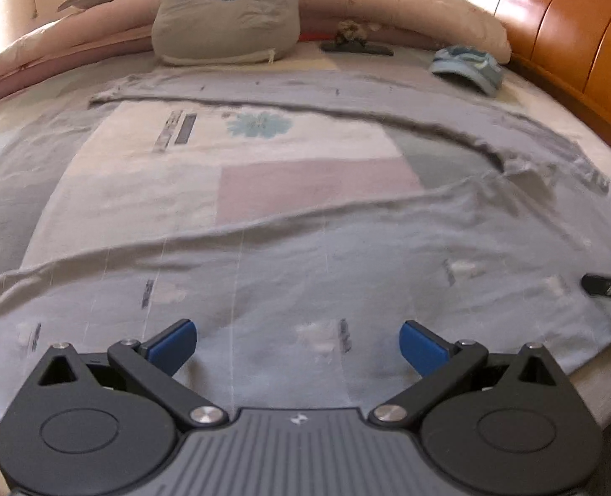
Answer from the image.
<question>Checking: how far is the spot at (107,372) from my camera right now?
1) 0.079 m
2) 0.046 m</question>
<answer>1</answer>
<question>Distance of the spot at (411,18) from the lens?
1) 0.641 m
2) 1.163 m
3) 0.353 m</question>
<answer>1</answer>
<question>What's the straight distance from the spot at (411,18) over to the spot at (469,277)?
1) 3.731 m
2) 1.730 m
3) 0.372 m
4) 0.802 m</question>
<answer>4</answer>
